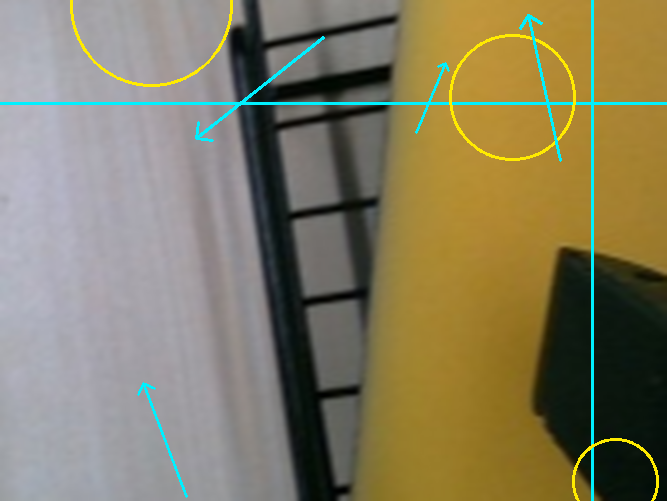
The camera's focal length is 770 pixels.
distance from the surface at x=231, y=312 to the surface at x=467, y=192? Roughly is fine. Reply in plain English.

Straight-line distance, the surface at x=231, y=312 to the surface at x=467, y=192: 78 mm.

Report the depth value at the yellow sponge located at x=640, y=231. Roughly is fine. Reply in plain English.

From the lens, the yellow sponge located at x=640, y=231 is about 118 mm away.

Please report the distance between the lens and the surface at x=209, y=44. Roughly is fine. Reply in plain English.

The distance from the camera to the surface at x=209, y=44 is 189 mm.

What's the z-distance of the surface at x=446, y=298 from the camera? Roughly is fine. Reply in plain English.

The surface at x=446, y=298 sits 122 mm from the camera.

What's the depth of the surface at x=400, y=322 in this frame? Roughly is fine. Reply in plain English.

The range from the camera to the surface at x=400, y=322 is 121 mm.

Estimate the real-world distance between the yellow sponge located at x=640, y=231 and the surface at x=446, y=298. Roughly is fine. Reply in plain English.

The actual distance between the yellow sponge located at x=640, y=231 and the surface at x=446, y=298 is close to 28 mm.

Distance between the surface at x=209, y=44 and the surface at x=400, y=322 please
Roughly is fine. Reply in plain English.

The Euclidean distance from the surface at x=209, y=44 to the surface at x=400, y=322 measures 101 mm.

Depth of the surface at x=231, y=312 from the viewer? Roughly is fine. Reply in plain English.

The surface at x=231, y=312 sits 182 mm from the camera.

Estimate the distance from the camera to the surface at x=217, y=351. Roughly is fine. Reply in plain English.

From the look of it, the surface at x=217, y=351 is 181 mm from the camera.

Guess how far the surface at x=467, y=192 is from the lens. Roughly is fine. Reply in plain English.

In this image, the depth of the surface at x=467, y=192 is roughly 123 mm.

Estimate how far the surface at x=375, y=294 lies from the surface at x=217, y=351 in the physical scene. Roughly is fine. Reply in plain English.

The distance from the surface at x=217, y=351 to the surface at x=375, y=294 is 69 mm.

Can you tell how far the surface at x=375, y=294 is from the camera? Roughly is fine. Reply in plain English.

In camera coordinates, the surface at x=375, y=294 has a depth of 124 mm.

